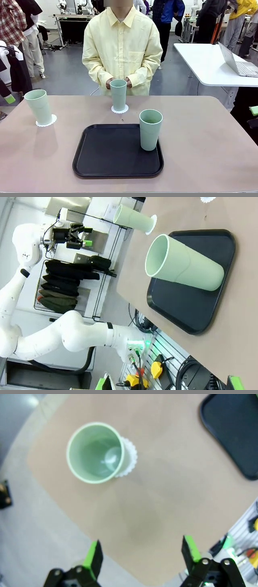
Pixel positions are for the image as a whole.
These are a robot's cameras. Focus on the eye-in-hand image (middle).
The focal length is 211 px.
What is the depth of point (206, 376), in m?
0.562
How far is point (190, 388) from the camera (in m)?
0.608
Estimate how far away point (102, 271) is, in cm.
309.3
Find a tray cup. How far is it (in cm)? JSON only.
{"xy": [183, 265], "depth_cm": 36.8}
